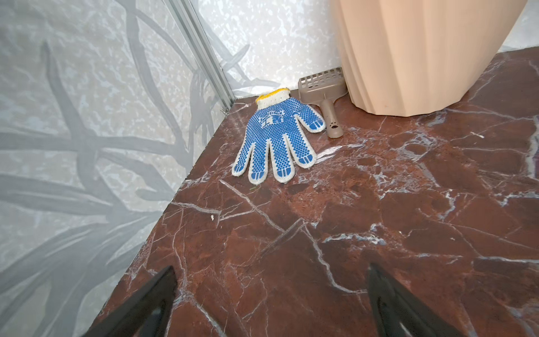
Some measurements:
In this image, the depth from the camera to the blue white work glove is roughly 32.8 centimeters.
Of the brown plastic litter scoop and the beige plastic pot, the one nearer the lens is the beige plastic pot.
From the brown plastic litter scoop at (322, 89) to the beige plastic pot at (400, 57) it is 13.9 centimeters.
